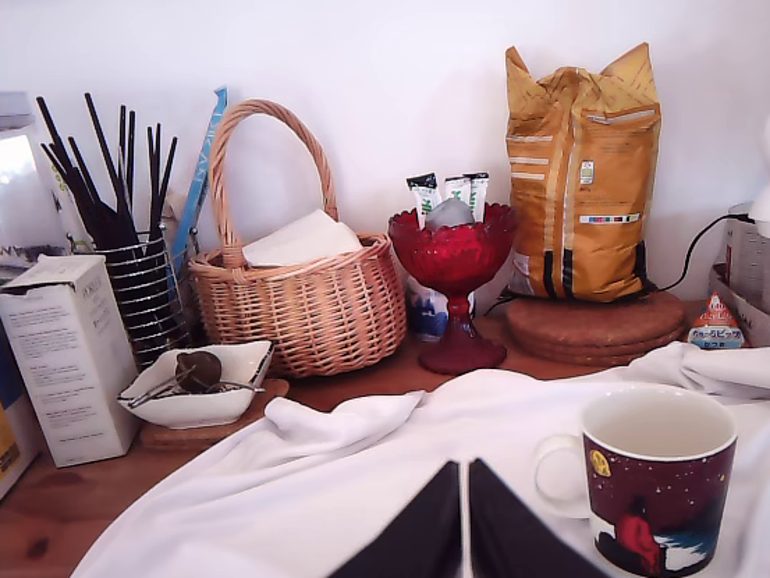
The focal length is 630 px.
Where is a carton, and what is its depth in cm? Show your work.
Position in the image: (67, 354)
Endpoints: (21, 374), (128, 342)
Apparent size = √((128 − 21)² + (374 − 342)²) = 112 px
Actual size ≈ 9.2 cm
Depth = focal length × actual size / apparent size = 630 × 9.2 / 112 = 51.8 cm
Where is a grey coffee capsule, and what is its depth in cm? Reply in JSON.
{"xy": [447, 213], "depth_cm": 60.0}
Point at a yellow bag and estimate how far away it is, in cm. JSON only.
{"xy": [582, 174], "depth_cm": 61.6}
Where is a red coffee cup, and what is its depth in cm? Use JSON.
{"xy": [663, 486], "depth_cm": 31.2}
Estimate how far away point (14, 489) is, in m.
0.490
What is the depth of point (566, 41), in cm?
65.1
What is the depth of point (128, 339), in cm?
59.3
